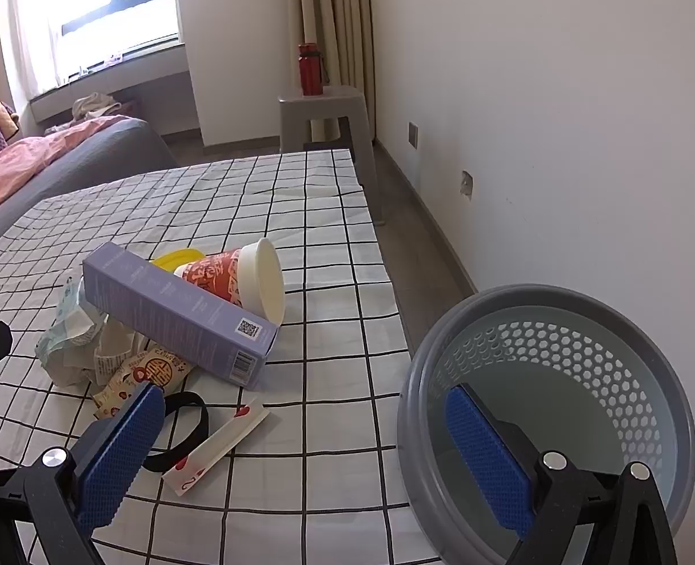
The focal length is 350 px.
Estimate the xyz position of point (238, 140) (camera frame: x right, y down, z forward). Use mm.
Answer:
(-652, -882, 1966)

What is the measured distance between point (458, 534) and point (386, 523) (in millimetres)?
44

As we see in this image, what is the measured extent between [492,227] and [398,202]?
64.7 cm

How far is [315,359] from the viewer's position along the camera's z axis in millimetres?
259

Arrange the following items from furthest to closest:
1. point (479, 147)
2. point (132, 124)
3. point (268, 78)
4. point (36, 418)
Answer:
point (268, 78) > point (132, 124) > point (479, 147) > point (36, 418)

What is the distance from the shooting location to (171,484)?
0.551 ft

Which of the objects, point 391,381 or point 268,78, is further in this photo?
point 268,78

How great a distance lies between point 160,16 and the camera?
5.871 feet

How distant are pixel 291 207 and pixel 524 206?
47.3cm

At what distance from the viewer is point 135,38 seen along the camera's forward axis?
1.842m

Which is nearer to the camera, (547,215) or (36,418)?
(36,418)

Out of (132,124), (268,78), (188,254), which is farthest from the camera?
(268,78)

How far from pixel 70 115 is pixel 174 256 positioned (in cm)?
257.7

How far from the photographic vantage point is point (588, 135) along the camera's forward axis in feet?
1.351

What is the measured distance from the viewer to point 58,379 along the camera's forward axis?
0.647ft

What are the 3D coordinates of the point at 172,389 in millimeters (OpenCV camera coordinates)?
(-126, 79, 225)

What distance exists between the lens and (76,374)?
20.6 cm

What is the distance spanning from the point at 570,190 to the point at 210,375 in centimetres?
57.9

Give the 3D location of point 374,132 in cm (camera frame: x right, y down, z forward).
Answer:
(17.2, -85.6, 189.1)

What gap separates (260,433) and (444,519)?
128 millimetres

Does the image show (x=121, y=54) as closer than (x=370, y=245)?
No

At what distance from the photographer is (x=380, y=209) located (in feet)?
4.095

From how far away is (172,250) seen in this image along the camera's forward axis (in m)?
0.378
